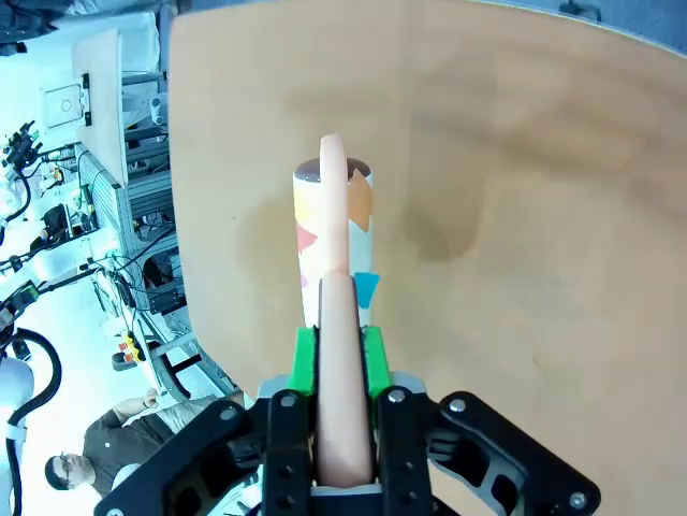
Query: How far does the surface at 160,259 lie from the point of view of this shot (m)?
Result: Roughly 1.794m from the viewpoint.
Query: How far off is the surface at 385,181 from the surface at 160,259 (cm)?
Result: Looks like 177.6cm.
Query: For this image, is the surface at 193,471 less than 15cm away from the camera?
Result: yes
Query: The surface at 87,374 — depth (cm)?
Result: Its depth is about 248.6cm.
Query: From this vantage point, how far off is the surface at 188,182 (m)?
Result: 0.525m, roughly.
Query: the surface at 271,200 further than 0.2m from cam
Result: yes
